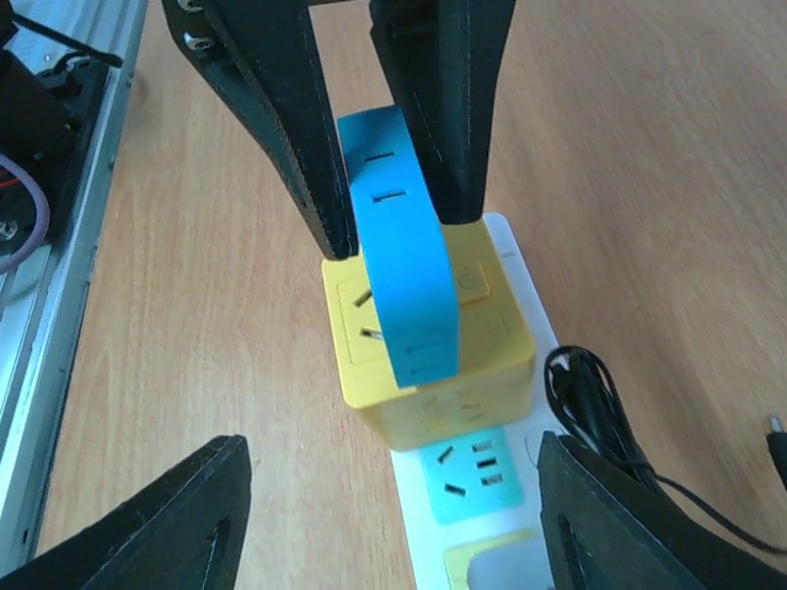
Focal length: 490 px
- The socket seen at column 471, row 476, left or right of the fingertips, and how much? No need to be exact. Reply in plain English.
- Roughly 29 millimeters right.
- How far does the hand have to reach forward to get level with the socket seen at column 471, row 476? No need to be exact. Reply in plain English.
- Roughly 62 millimeters ahead of the tips.
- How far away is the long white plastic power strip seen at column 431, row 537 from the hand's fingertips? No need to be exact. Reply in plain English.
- The fingertips are 98 millimeters from the long white plastic power strip seen at column 431, row 537.
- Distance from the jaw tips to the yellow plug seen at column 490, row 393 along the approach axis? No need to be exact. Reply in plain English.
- Roughly 53 millimeters.
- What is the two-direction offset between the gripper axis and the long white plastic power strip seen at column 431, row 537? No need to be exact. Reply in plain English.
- Aligning the claw with the long white plastic power strip seen at column 431, row 537 in the gripper's frame takes 14 millimeters right and 85 millimeters down.
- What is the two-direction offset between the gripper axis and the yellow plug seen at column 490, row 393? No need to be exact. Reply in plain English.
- In the gripper's frame, pointing the fingers straight at the yellow plug seen at column 490, row 393 calls for a shift of 30 millimeters right and 24 millimeters down.
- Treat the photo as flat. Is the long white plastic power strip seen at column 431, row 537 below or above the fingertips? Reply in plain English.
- The long white plastic power strip seen at column 431, row 537 appears below the fingertips in the photo.
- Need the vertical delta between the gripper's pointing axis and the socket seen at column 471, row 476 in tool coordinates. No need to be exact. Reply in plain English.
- Nudge it 69 millimeters down.
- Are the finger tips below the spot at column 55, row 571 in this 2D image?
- No.
